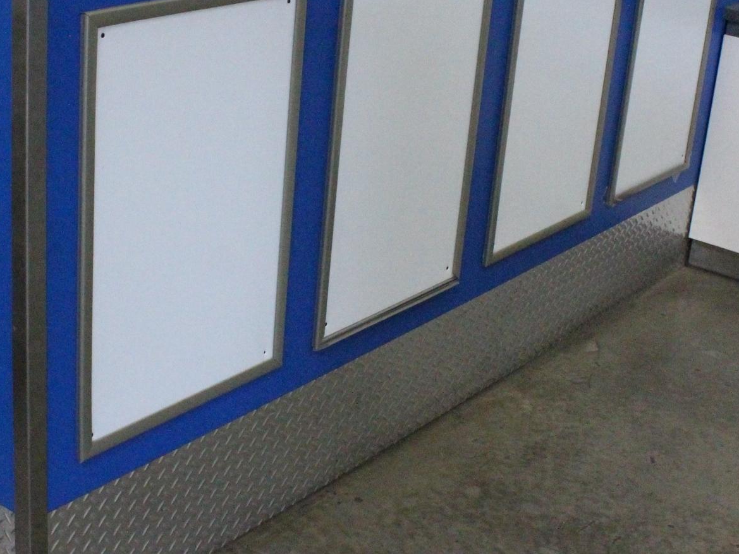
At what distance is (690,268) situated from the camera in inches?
148

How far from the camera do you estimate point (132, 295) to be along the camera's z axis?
1899 millimetres

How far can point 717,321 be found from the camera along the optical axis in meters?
3.37

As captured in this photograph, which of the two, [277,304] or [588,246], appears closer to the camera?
[277,304]

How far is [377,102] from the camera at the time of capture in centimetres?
227

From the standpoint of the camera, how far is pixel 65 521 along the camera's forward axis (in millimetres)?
1914

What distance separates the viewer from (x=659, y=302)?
3.47m

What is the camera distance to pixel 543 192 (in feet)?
9.46

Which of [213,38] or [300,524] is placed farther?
[300,524]

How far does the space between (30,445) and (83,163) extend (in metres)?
0.41

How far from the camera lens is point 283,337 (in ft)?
7.32

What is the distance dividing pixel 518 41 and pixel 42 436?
4.30ft

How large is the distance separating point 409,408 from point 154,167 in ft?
3.32

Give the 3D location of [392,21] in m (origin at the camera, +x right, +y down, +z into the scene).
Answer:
(0.04, -0.45, 2.23)

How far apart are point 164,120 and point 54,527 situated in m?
0.62

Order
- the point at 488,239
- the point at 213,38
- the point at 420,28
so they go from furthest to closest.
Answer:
1. the point at 488,239
2. the point at 420,28
3. the point at 213,38

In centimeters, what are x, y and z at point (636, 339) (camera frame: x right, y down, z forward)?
(66, 15, 323)

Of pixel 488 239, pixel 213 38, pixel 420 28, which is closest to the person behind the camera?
pixel 213 38

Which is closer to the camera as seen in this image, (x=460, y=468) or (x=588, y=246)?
(x=460, y=468)

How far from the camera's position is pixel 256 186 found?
2058mm

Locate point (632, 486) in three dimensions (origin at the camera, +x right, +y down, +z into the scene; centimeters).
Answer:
(52, 41, 259)

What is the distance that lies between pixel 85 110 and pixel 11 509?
0.61 m

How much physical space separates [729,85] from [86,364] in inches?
88.4
